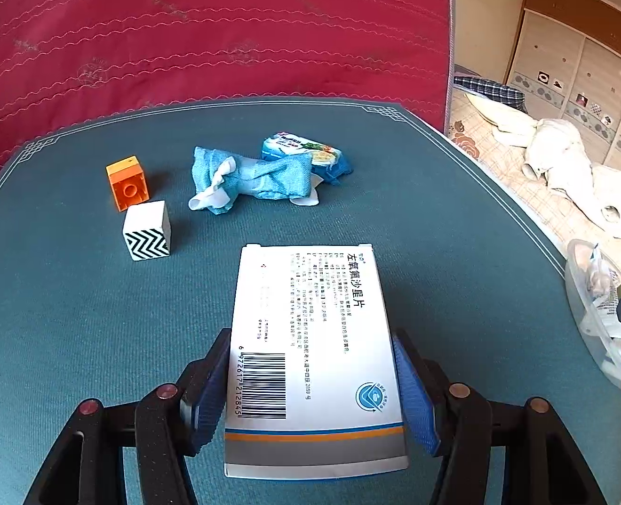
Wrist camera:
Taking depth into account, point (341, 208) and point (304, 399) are 196 millimetres apart.
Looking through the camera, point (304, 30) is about 495 millimetres away.
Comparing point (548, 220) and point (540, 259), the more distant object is point (548, 220).
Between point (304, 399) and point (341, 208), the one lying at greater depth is point (341, 208).
